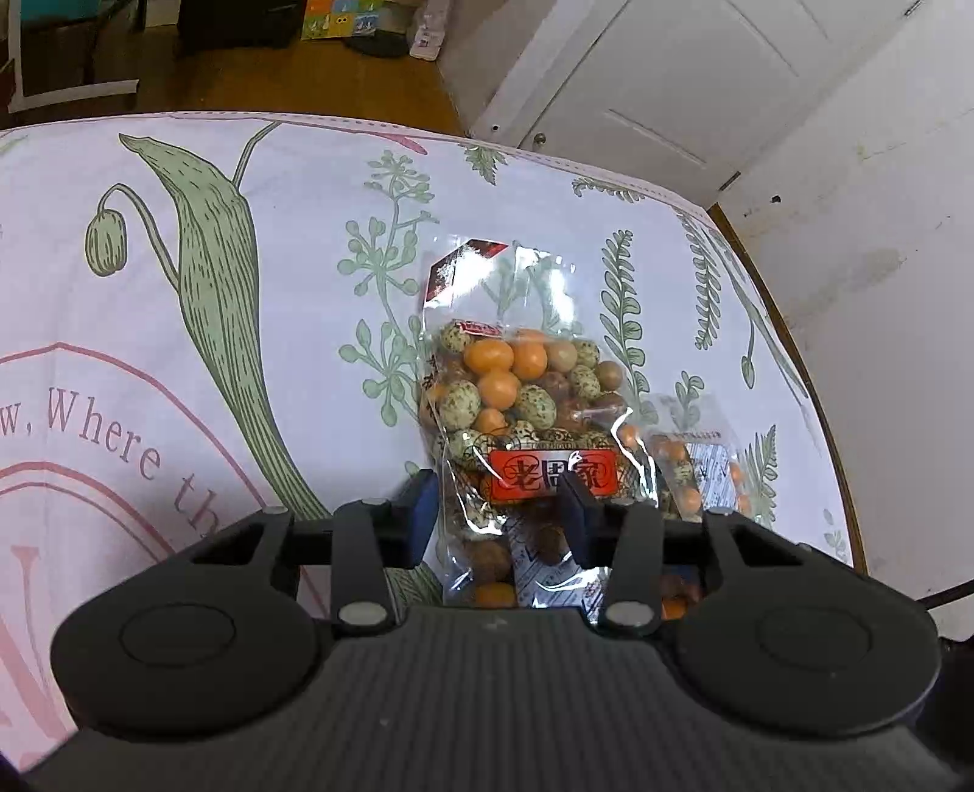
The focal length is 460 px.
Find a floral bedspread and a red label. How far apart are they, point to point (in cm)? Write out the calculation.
Floral bedspread: pixel (214, 281), depth ≈ 15.7 cm
Red label: pixel (522, 474), depth ≈ 14.9 cm
Offset across the image ≈ 14.2 cm
Depth offset = 15.7 - 14.9 = 0.8 cm
Total distance = √(offset across the image² + depth offset²) = √(14.2² + 0.8²) = 14.2 cm
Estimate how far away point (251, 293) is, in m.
0.163
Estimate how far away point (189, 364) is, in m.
0.138
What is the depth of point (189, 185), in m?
0.169
